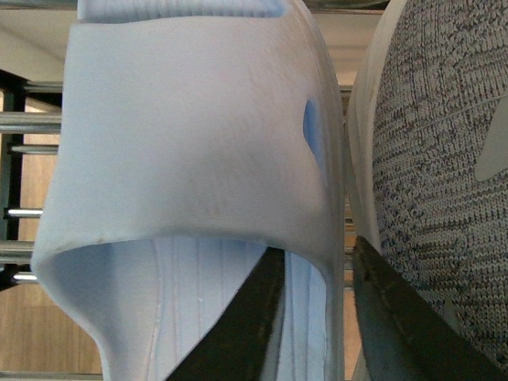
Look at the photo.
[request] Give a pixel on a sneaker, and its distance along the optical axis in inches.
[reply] x=454, y=143, 3.9 in
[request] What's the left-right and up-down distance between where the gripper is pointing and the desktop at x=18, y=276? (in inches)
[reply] I can't tell, because I don't see any desktop.
